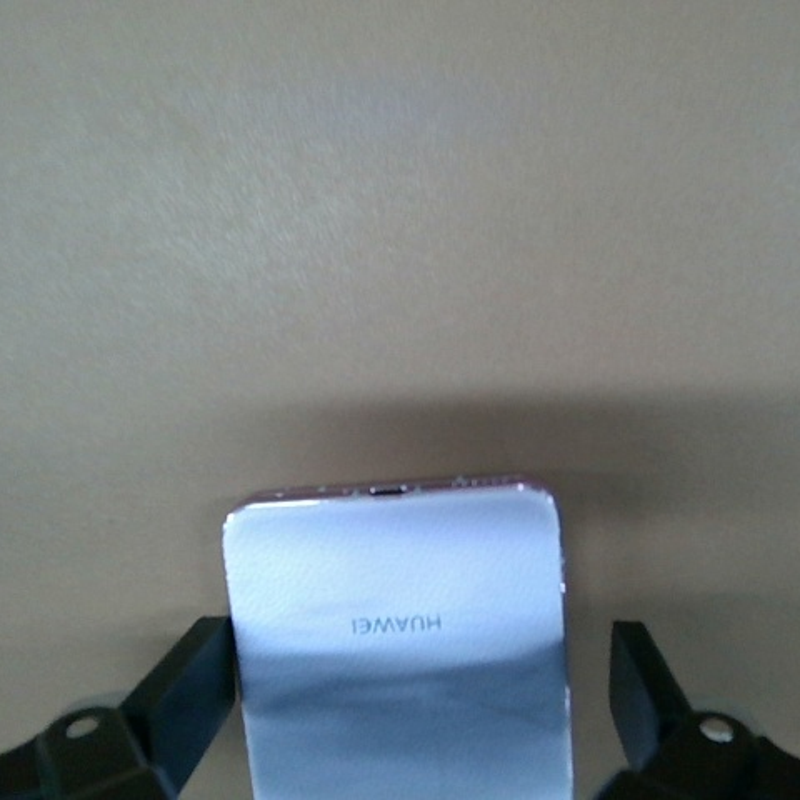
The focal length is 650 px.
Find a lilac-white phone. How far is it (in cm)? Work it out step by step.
Pixel: (397, 607)
Edges: (236, 651), (564, 636)
Size in pixels = √((564 − 236)² + (651 − 636)²) = 328 px
Physical size ≈ 6.9 cm
Depth = focal length × physical size / size in pixels = 650 × 6.9 / 328 = 13.7 cm
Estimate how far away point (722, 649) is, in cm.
16.4
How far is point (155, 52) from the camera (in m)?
0.141
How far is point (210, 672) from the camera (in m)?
0.135
